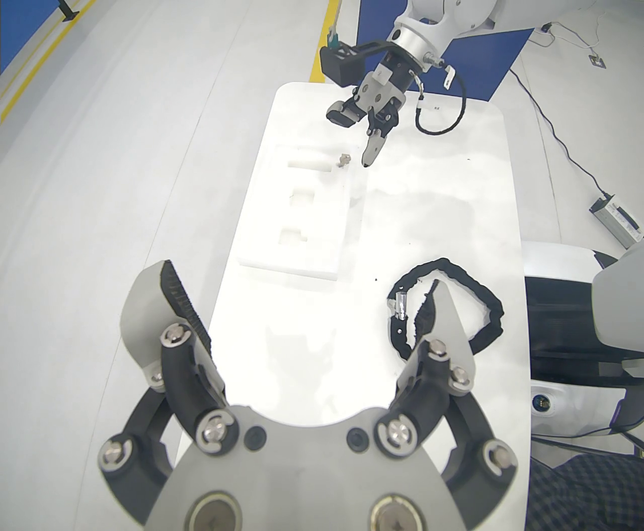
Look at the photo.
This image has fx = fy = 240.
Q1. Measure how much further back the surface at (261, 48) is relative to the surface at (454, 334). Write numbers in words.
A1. one hundred forty-nine centimetres

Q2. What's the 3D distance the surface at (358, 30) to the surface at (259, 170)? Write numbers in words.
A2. forty-six centimetres

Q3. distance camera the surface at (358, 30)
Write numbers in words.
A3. fifty-seven centimetres

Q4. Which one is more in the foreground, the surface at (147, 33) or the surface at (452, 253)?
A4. the surface at (452, 253)

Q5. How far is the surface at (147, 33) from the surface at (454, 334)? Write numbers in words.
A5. two hundred eighty-four centimetres

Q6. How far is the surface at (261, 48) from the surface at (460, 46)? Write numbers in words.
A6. one hundred fifty-eight centimetres

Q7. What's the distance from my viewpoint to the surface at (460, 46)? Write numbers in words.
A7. fifty-four centimetres

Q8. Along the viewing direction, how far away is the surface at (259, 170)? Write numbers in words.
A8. fifty-two centimetres

